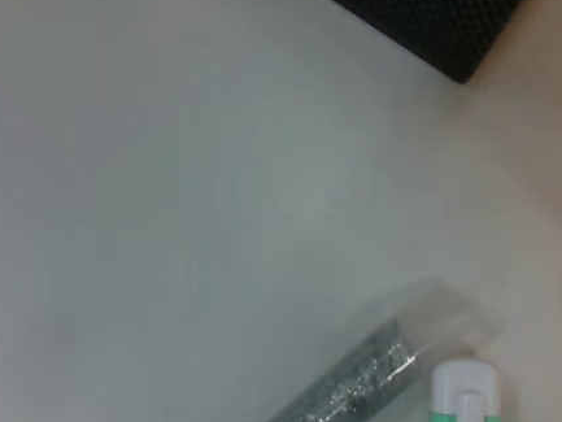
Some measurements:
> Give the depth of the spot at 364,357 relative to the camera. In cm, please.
About 19 cm
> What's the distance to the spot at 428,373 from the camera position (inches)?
About 7 in
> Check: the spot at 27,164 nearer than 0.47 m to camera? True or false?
True
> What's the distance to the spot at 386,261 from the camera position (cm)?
About 19 cm
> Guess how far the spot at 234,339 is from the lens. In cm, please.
About 19 cm
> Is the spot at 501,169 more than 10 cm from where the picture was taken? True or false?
True
